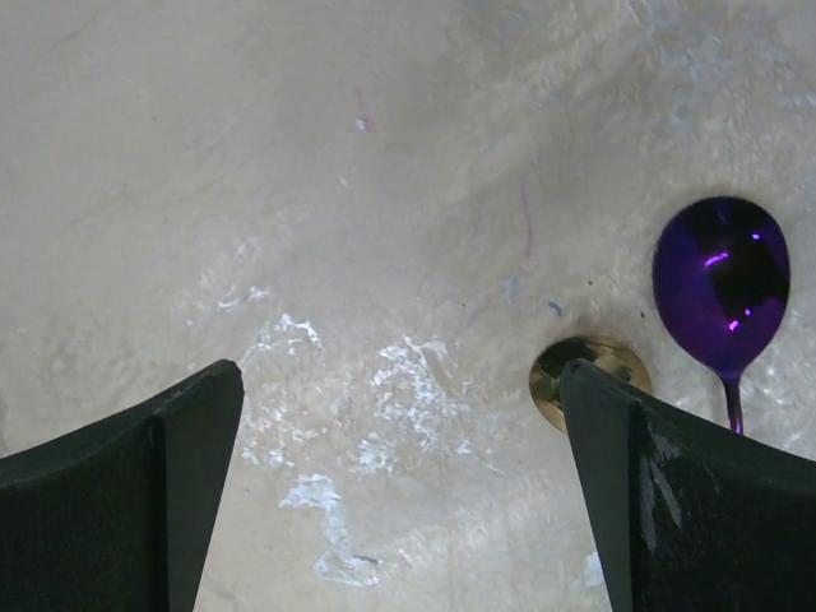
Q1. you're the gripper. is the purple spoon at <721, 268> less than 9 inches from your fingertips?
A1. yes

